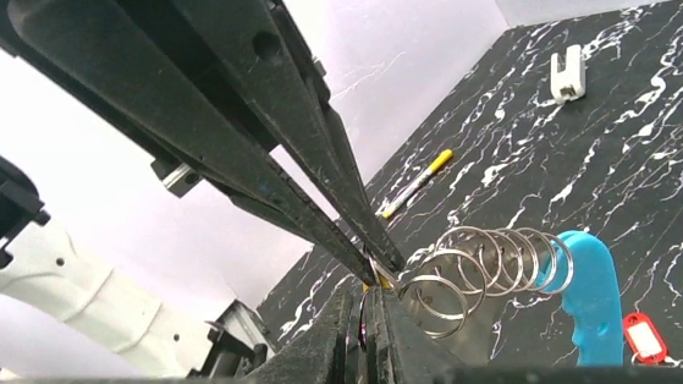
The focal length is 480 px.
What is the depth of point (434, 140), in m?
0.798
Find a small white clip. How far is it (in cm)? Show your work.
Position in the image: (568, 83)
Edge pixels: (551, 74), (584, 74)
Apparent span = 584 - 551 = 33 px
Actual span ≈ 4.3 cm
Distance = focal length × actual span / apparent span = 480 × 4.3 / 33 = 62.5 cm
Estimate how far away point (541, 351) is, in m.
0.417
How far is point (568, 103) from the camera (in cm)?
63.9
